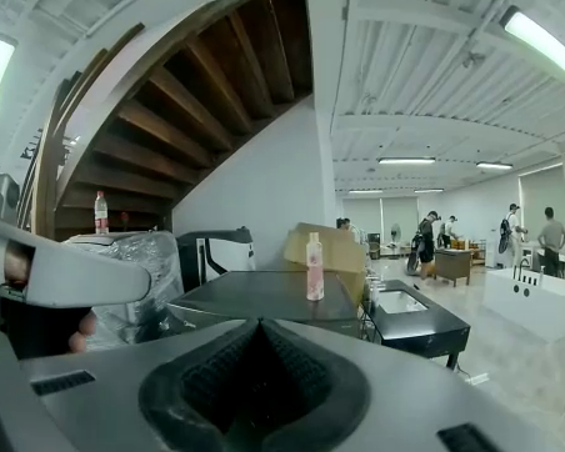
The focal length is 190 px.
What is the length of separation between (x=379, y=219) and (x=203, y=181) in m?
4.44

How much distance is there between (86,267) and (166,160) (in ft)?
5.83

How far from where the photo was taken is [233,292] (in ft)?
2.19

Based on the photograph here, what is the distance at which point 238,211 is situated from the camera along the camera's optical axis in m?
1.92

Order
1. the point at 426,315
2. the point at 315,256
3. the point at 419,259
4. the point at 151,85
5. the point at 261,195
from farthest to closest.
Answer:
the point at 419,259 > the point at 261,195 > the point at 426,315 > the point at 151,85 > the point at 315,256

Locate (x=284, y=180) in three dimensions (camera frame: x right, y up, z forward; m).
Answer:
(0.024, 0.466, 1.904)

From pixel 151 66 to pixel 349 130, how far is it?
106.56 inches

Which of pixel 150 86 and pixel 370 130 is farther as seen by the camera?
pixel 370 130

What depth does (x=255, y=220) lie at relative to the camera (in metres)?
1.91

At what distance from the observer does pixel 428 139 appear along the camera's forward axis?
9.435ft

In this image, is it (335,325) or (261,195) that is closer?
(335,325)

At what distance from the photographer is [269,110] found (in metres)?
1.70

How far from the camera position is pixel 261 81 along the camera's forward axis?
1339mm

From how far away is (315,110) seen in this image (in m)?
1.89

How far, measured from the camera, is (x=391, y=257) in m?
4.91

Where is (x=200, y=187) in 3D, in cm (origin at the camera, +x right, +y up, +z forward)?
(-90.1, 42.7, 194.7)

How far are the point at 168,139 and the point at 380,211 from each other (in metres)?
4.95

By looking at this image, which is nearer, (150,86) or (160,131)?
(150,86)

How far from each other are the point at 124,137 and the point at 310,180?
166.5 centimetres

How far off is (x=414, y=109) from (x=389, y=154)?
5.031 feet

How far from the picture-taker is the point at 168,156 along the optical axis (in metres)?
1.46

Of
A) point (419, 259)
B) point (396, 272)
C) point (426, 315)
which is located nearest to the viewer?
point (426, 315)

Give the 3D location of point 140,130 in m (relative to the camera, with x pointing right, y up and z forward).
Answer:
(-0.954, 0.667, 1.000)
